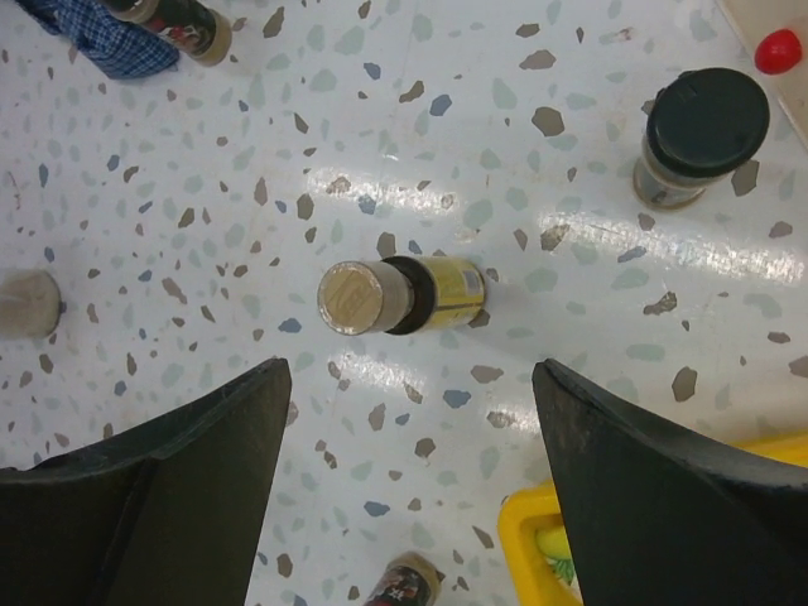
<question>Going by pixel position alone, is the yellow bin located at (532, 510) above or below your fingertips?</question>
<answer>below</answer>
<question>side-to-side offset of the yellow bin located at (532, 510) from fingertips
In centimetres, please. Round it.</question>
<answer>6 centimetres right</answer>
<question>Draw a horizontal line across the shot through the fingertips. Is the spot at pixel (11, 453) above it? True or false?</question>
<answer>false</answer>
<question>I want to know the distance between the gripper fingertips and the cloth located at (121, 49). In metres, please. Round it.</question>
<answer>approximately 0.38 metres</answer>
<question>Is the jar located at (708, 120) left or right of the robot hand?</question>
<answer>right</answer>
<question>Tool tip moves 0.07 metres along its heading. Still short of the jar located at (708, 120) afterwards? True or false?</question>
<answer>true</answer>
